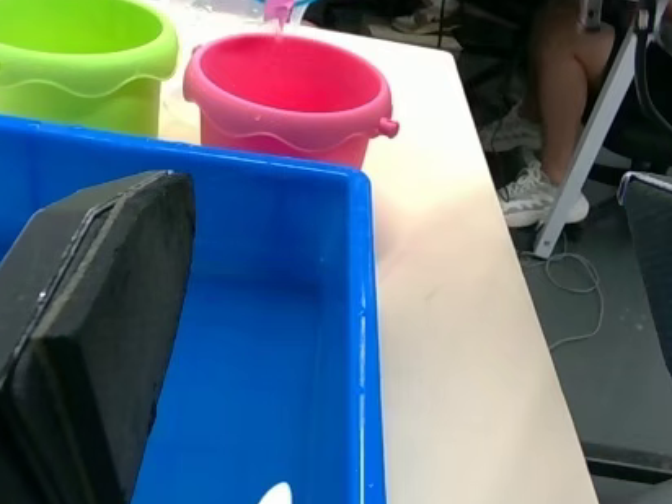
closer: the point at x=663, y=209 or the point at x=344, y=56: The point at x=663, y=209.
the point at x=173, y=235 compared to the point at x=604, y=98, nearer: The point at x=173, y=235.
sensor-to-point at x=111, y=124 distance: 355 mm.
